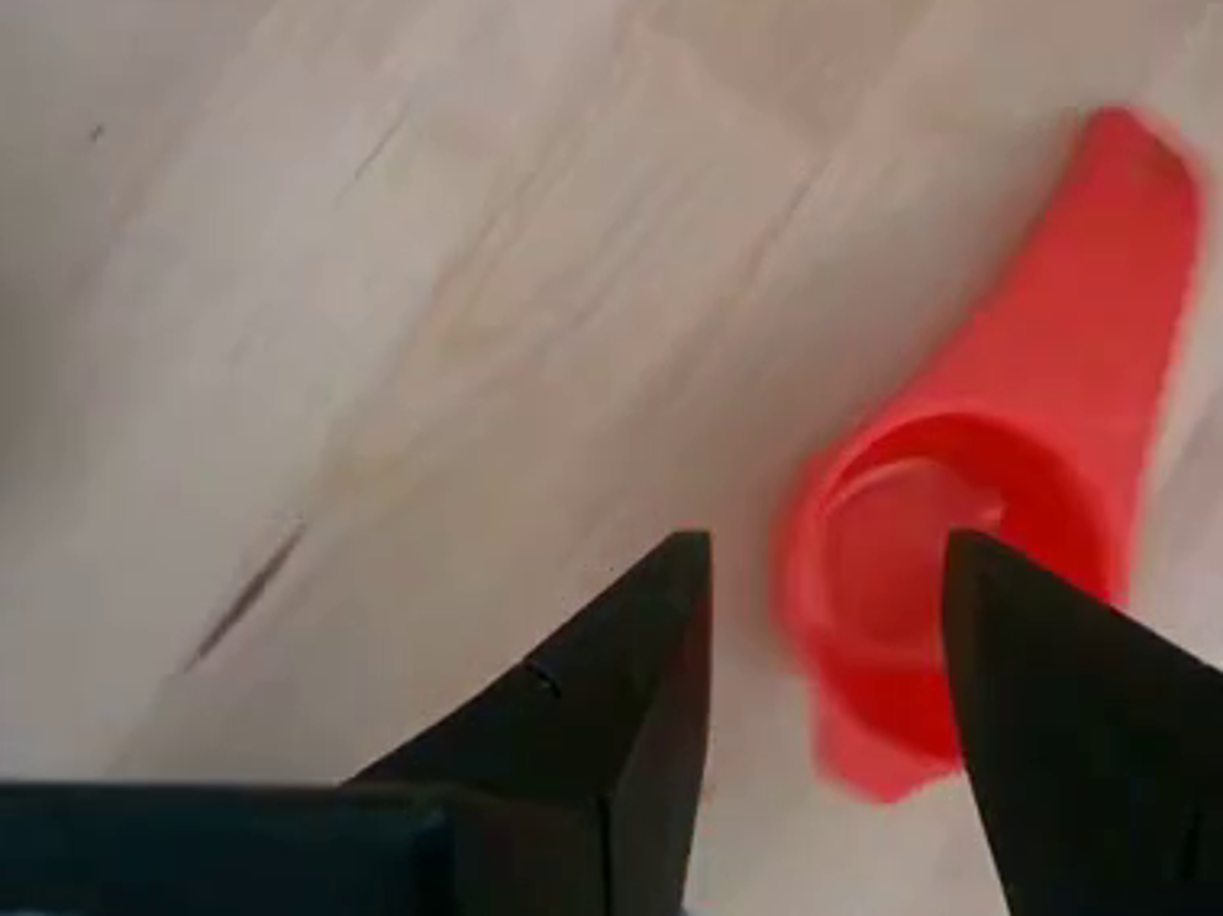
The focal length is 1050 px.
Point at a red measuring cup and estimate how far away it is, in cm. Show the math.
Pixel: (998, 453)
Opposite edges: (909, 385), (1128, 560)
Apparent span = sqrt((1128 - 909)^2 + (560 - 385)^2) = 280 px
Real span ≈ 5.3 cm
Distance = focal length * real span / apparent span = 1050 * 5.3 / 280 = 19.9 cm
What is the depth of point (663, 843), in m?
0.08
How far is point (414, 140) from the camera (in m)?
0.19
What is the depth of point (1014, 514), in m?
0.20
